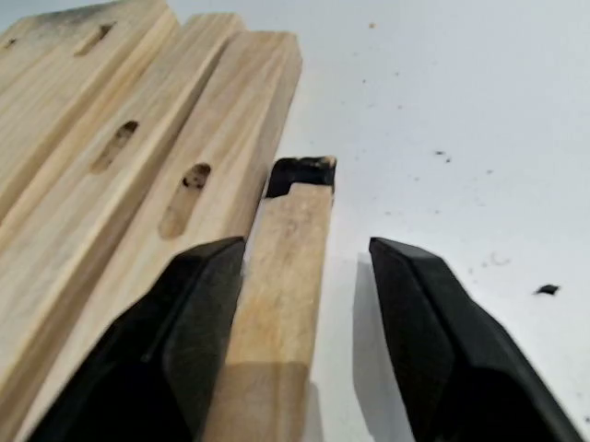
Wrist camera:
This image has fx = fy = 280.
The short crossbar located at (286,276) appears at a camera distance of 94mm.
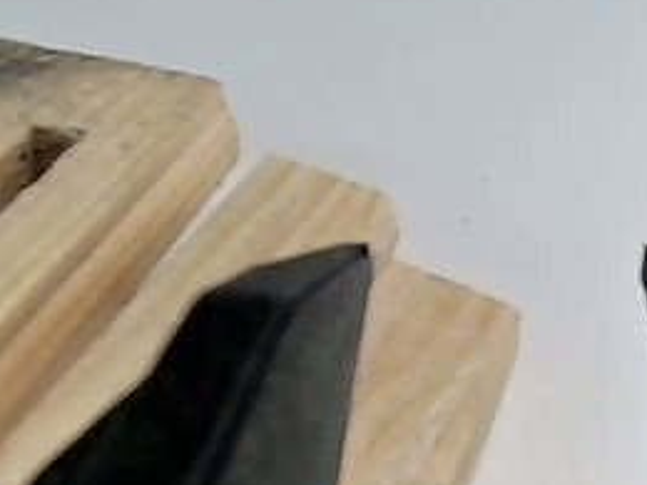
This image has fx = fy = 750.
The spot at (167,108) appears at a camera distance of 201mm.
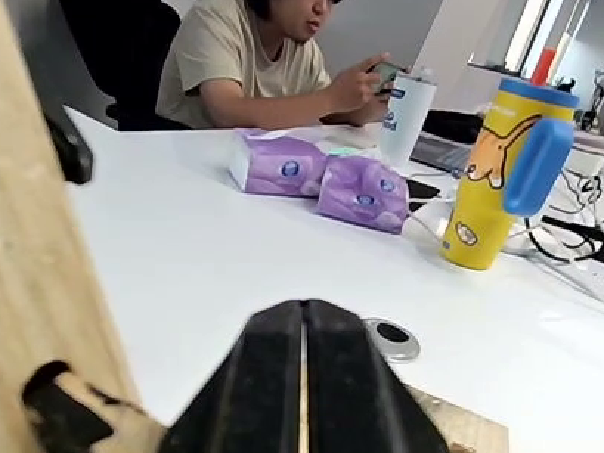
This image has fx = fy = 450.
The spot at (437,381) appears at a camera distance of 269mm.
